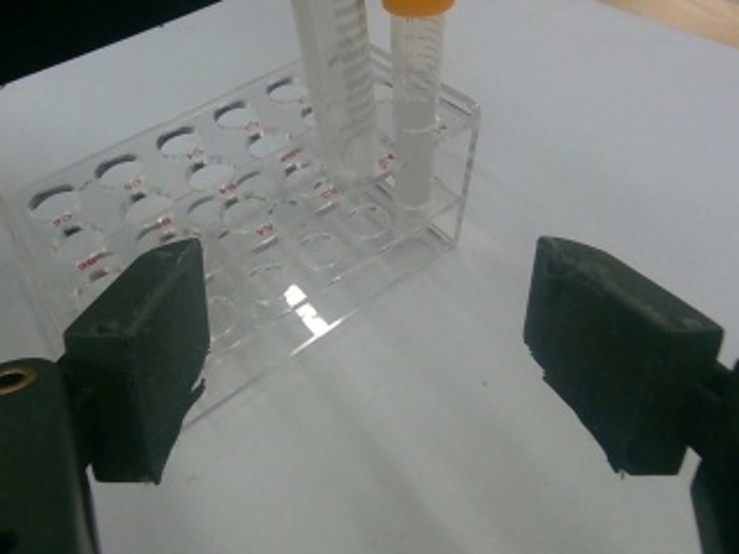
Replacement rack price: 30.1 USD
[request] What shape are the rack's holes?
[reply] Round.
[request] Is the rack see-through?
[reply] Yes, it's clear.
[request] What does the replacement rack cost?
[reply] The replacement rack costs 30.1 USD.
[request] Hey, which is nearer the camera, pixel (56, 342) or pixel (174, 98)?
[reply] pixel (56, 342)
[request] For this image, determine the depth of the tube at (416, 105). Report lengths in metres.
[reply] 0.173
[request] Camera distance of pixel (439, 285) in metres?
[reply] 0.221
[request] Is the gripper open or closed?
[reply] Open.
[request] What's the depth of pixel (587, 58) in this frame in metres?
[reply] 0.326
